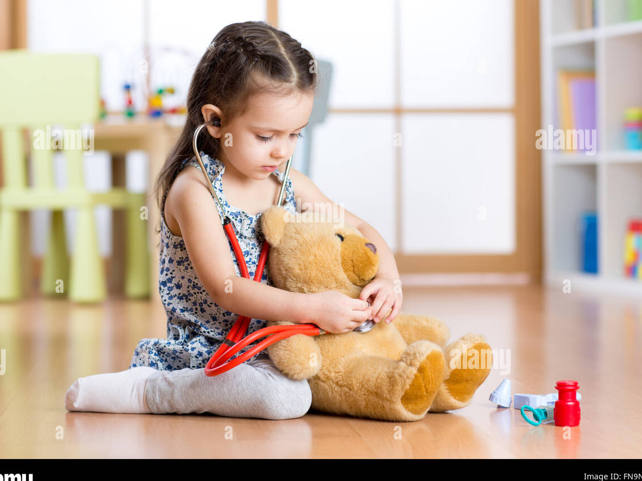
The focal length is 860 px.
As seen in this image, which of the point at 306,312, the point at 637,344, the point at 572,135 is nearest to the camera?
the point at 306,312

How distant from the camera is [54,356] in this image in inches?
65.3

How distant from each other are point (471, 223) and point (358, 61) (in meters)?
0.79

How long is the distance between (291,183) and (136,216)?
1.60m

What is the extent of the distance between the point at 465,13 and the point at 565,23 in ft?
1.31

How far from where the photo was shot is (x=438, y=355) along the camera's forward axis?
42.3 inches

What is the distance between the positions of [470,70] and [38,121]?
1.68m

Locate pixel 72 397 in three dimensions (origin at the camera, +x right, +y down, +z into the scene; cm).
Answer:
(-34, 22, 118)

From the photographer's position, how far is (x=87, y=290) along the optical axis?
2.63 meters

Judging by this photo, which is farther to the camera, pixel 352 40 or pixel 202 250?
pixel 352 40

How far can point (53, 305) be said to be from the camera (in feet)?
8.48

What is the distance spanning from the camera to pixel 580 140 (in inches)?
124

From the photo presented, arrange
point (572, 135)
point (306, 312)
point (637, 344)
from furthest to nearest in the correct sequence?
point (572, 135)
point (637, 344)
point (306, 312)

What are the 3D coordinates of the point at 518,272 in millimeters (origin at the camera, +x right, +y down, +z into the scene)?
(783, 129, 3421)

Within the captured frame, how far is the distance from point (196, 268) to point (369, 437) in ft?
1.11

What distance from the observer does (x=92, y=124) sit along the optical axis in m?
2.75

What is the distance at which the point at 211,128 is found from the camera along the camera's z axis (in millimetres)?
1243

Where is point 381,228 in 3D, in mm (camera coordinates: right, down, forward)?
(241, -48, 3414)

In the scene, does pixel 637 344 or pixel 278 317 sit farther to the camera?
pixel 637 344

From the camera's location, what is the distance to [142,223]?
2.87m

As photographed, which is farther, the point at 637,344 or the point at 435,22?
the point at 435,22

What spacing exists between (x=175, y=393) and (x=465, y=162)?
244cm

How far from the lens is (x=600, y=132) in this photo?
296 cm
